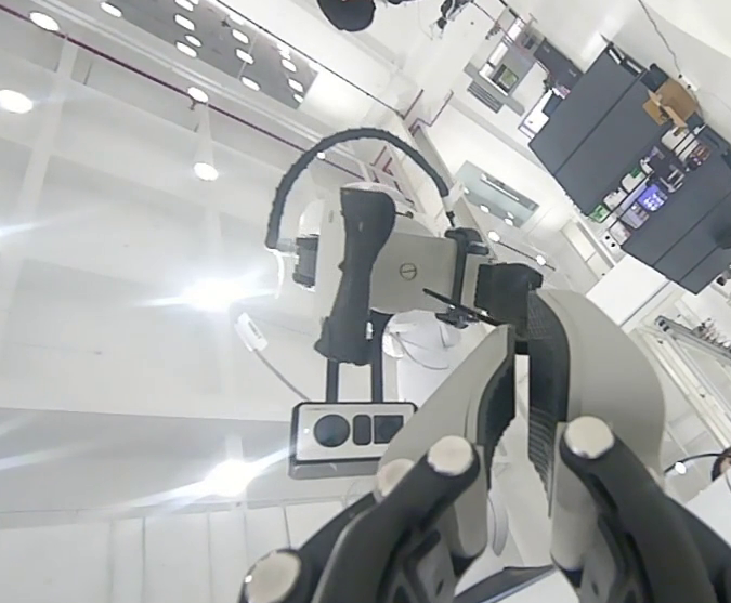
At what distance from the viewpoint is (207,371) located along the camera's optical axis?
16.713 feet

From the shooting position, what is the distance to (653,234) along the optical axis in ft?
14.130

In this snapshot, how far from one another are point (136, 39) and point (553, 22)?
16.501ft

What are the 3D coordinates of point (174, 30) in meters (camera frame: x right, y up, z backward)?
(-2.067, 3.226, -6.966)

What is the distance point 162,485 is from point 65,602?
0.905 m

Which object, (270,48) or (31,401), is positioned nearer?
(31,401)

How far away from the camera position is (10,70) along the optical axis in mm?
6089

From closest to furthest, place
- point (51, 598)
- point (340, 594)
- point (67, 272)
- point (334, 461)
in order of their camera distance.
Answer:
point (340, 594), point (334, 461), point (51, 598), point (67, 272)

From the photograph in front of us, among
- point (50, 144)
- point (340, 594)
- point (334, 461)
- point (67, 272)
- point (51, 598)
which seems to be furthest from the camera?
point (50, 144)

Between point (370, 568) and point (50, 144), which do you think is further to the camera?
point (50, 144)

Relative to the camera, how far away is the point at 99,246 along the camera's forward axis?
17.821 feet

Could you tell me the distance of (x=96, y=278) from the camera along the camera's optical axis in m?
5.244

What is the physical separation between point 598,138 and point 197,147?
466.4 centimetres

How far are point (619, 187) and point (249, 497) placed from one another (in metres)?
4.533

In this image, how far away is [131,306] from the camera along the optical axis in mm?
5239

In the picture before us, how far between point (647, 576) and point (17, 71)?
719.4 cm

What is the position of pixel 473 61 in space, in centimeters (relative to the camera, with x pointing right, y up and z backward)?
(127.3, 274.9, -551.3)

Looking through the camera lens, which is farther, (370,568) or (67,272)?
(67,272)

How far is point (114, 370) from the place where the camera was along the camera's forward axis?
4.856 metres

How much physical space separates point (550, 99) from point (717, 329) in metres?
3.591

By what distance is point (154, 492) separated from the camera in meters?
4.673

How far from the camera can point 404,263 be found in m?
0.252

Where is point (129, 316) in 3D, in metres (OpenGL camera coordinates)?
(-1.940, -0.161, -5.178)
